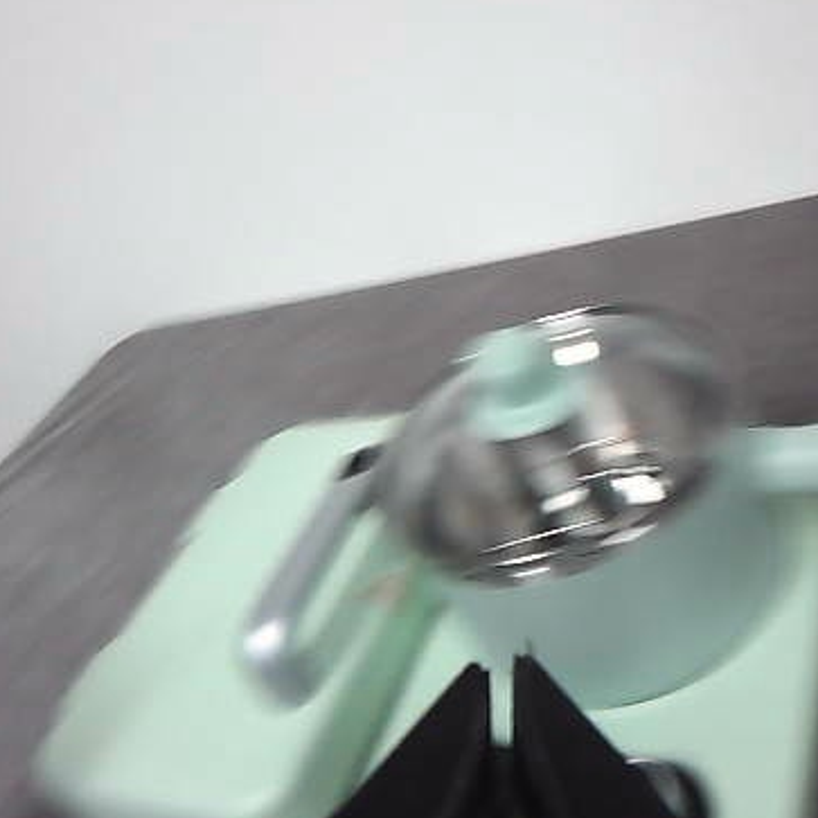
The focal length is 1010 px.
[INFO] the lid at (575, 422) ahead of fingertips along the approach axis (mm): 273
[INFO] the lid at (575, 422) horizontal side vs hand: right
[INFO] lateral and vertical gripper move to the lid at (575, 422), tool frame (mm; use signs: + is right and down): [31, 62]
